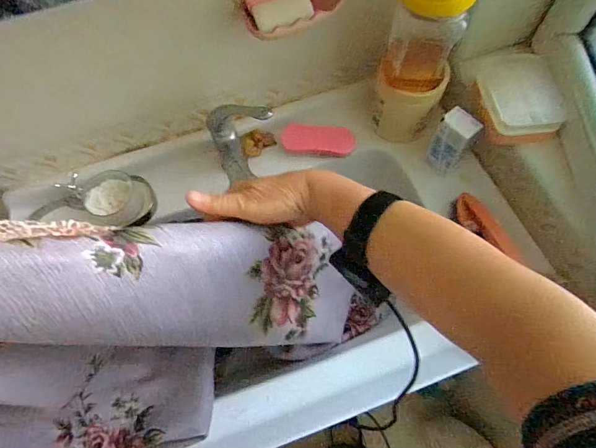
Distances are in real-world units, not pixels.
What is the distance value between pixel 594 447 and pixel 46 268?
0.955 ft

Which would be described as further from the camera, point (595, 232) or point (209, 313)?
point (595, 232)

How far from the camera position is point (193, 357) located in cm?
50.2

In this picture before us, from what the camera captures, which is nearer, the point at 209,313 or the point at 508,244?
the point at 209,313

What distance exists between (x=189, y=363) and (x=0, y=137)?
0.44 metres

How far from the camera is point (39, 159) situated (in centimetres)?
59.3

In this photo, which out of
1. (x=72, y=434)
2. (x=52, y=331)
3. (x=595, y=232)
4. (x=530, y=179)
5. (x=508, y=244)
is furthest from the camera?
(x=530, y=179)

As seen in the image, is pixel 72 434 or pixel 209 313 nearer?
pixel 209 313

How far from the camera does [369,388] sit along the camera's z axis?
479 millimetres

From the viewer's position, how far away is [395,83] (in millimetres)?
551

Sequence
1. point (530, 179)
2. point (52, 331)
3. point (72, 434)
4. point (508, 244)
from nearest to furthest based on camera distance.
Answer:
1. point (52, 331)
2. point (72, 434)
3. point (508, 244)
4. point (530, 179)

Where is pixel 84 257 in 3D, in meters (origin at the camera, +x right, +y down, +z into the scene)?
(-0.129, 0.020, 0.218)

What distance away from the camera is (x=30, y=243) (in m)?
0.20

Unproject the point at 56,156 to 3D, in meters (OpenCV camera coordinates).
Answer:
(-0.399, -0.111, 0.595)

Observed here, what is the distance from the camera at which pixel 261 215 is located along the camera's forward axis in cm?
33.1

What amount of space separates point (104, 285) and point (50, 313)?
3.1 centimetres

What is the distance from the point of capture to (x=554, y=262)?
52.2 centimetres

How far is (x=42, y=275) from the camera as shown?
0.20m

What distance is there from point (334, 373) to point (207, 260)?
0.32 m

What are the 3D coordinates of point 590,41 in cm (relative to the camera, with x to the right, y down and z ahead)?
(40.0, -24.9, 49.4)

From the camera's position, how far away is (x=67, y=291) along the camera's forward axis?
0.698 feet

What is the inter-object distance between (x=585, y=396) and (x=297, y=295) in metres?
0.29

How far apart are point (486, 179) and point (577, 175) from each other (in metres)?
0.13
